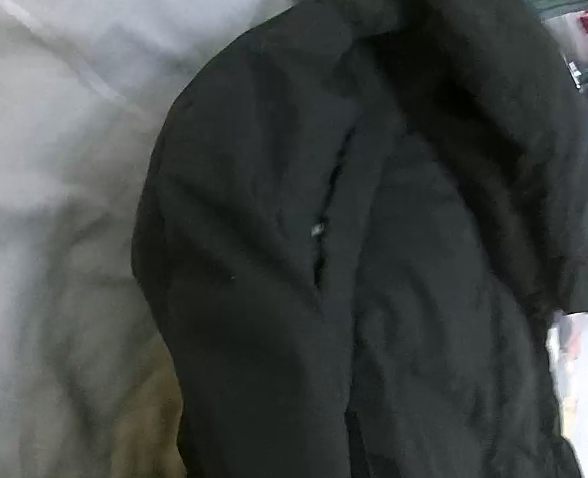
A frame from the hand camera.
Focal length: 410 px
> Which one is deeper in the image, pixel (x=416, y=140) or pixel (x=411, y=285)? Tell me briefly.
Pixel (x=416, y=140) is further.
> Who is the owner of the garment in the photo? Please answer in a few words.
The photo cannot tell.
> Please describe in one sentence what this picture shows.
The picture shows a dark garment, apparently a jacket or coat, lying on a pale, wrinkled fabric surface.
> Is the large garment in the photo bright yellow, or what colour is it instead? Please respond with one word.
Black
